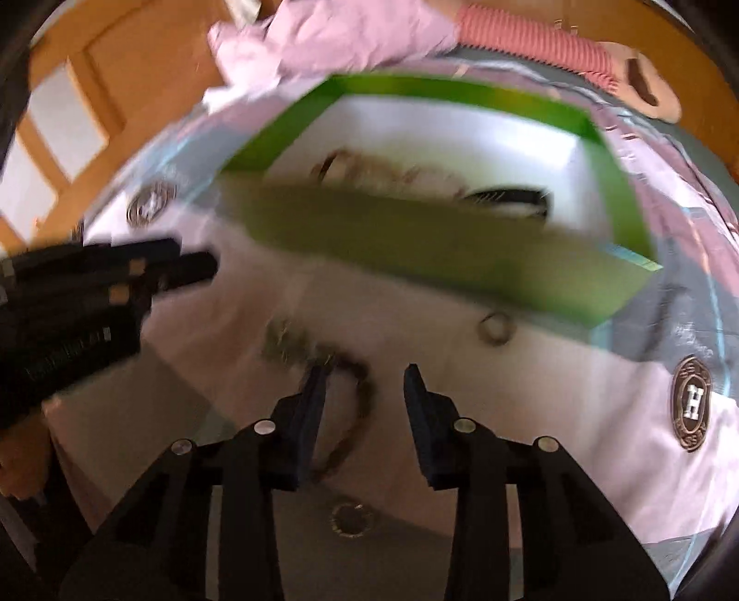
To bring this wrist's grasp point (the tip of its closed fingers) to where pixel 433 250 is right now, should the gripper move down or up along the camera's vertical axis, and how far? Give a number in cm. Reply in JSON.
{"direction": "up", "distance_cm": 6.4}

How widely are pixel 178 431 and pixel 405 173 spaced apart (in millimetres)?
275

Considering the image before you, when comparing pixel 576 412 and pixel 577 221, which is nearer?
pixel 576 412

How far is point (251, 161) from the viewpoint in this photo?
18.8 centimetres

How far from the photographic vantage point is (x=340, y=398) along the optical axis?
0.153 m

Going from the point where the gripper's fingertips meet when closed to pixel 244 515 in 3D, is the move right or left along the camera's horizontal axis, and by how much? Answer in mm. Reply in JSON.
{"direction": "left", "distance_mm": 26}

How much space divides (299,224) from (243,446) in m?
0.141

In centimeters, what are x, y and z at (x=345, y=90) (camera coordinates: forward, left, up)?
(25.7, 2.2, 23.6)

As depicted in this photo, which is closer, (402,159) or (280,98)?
(402,159)

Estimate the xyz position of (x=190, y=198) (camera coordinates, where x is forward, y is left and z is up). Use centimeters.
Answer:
(27.8, 20.8, 12.2)

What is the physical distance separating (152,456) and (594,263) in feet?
0.983

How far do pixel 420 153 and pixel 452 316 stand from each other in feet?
0.580

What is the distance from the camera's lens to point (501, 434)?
0.129 metres

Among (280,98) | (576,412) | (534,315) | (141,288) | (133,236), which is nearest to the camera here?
(141,288)

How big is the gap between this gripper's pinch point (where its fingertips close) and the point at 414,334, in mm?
49

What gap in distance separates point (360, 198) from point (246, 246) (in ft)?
0.420

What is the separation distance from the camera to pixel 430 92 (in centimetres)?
22.9

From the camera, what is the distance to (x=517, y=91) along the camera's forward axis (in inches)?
7.43

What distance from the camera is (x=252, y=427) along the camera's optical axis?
0.241 feet

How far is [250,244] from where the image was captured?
0.220 m

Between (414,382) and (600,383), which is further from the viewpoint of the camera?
(600,383)

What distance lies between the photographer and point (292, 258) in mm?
207

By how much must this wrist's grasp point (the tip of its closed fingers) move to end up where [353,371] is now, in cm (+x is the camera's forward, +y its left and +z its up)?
(3.0, 0.8, -0.4)

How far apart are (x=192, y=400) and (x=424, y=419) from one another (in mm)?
162

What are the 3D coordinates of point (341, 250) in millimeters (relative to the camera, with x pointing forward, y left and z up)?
(185, 15, 33)

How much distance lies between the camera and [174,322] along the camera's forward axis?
0.193 metres

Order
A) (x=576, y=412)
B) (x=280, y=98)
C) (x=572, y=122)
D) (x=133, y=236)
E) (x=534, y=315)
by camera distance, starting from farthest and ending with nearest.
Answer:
1. (x=280, y=98)
2. (x=133, y=236)
3. (x=572, y=122)
4. (x=534, y=315)
5. (x=576, y=412)
